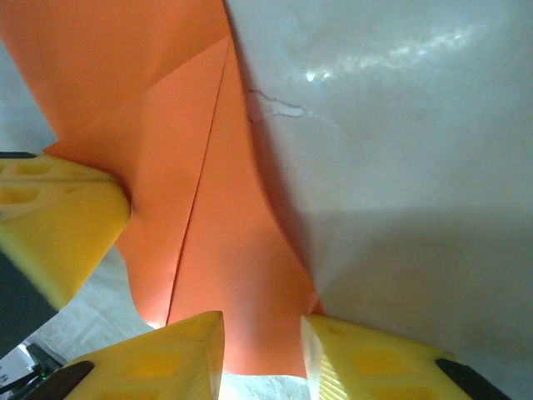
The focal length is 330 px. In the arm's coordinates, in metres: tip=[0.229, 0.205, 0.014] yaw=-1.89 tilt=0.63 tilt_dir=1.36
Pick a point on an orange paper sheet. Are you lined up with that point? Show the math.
Orange paper sheet: at (134, 81)
Going straight down, the gripper lands at: (275, 319)
Gap right in the picture ≈ -0.047 m
Gap up in the picture ≈ 0.062 m
Picture right, in the arm's axes = (cos(yaw), sin(yaw)) = (cos(-1.89), sin(-1.89)) = (-0.314, -0.949)
Picture up, in the arm's axes = (-sin(yaw), cos(yaw)) = (0.949, -0.314)
Move = gap right × picture right + gap up × picture up = -0.047 × (-0.314, -0.949) + 0.062 × (0.949, -0.314) = (0.074, 0.025) m
New position = tip + move = (0.229, 0.205) + (0.074, 0.025) = (0.303, 0.230) m
Length of the move = √(0.074² + 0.025²) = 0.078 m
Lined up (within 0.02 m)? 0.078 ≥ 0.02, so no
